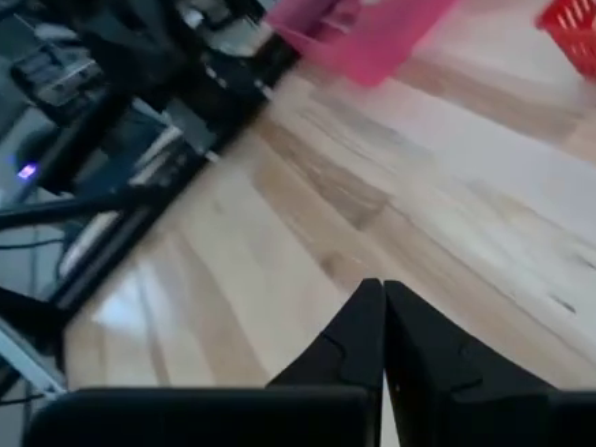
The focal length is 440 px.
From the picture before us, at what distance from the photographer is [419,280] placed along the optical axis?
302mm

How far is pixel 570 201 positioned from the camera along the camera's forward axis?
0.844 ft

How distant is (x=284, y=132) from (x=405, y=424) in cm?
45.2

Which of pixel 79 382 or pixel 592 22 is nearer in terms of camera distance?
pixel 592 22

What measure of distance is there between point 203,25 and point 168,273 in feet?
0.891

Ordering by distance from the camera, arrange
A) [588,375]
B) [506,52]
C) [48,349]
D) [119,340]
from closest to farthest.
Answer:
[588,375], [506,52], [119,340], [48,349]

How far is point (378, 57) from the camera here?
0.424 meters

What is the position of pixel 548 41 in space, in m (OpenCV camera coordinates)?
(0.196, -0.142, 0.326)

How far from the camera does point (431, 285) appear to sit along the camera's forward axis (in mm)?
294

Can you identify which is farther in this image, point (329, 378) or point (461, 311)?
point (461, 311)

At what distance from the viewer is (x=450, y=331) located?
0.243 feet

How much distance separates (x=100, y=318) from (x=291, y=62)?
405 millimetres

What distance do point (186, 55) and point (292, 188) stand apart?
156 millimetres

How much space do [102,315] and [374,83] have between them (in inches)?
16.87

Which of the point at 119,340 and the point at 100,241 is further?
the point at 100,241

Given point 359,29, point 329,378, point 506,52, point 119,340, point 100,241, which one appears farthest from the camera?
point 100,241

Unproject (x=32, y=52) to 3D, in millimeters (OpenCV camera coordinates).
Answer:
(-195, -126, 345)

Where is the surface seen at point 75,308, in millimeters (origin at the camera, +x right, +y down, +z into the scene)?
(-295, 114, 621)

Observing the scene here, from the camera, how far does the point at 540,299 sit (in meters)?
0.243

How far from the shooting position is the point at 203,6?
0.380m

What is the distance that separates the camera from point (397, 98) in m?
0.410

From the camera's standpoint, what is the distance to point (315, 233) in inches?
15.48

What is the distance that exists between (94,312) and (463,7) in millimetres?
557
